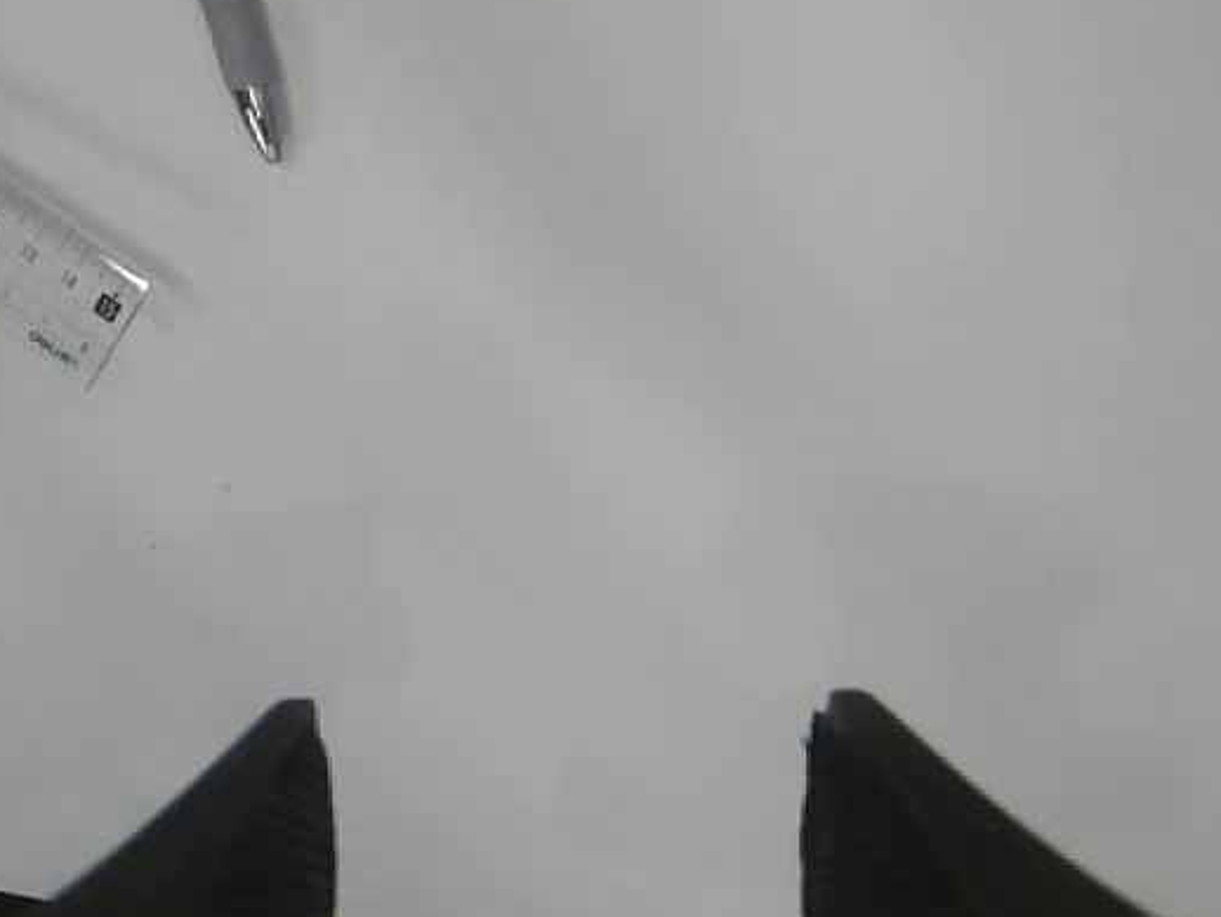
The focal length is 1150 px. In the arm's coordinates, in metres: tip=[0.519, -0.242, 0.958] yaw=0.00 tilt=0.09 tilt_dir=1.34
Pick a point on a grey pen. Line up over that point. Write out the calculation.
Grey pen: at (258, 104)
Spot straight below the gripper: (536, 364)
Error right in the image ≈ -0.060 m
Error up in the image ≈ 0.059 m
Image right, in the arm's axes = (cos(yaw), sin(yaw)) = (cos(0.00), sin(0.00)) = (1.000, 0.000)
Image up, in the arm's axes = (-sin(yaw), cos(yaw)) = (0.000, 1.000)
Move = error right × image right + error up × image up = -0.060 × (1.000, 0.000) + 0.059 × (0.000, 1.000) = (-0.060, 0.059) m
Target = tip + move = (0.519, -0.242) + (-0.060, 0.059) = (0.459, -0.183) m
Distance to move = √((-0.060)² + 0.059²) = 0.084 m
Lined up to begin with (within 0.02 m)? 0.084 ≥ 0.02, so no
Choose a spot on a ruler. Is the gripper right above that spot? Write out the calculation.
Ruler: at (22, 265)
Spot straight below the gripper: (536, 364)
Error right in the image ≈ -0.112 m
Error up in the image ≈ 0.026 m
Image right, in the arm's axes = (cos(yaw), sin(yaw)) = (cos(0.00), sin(0.00)) = (1.000, 0.000)
Image up, in the arm's axes = (-sin(yaw), cos(yaw)) = (0.000, 1.000)
Move = error right × image right + error up × image up = -0.112 × (1.000, 0.000) + 0.026 × (0.000, 1.000) = (-0.112, 0.026) m
Target = tip + move = (0.519, -0.242) + (-0.112, 0.026) = (0.407, -0.216) m
Distance to move = √((-0.112)² + 0.026²) = 0.115 m
Lined up (within 0.02 m)? 0.115 ≥ 0.02, so no
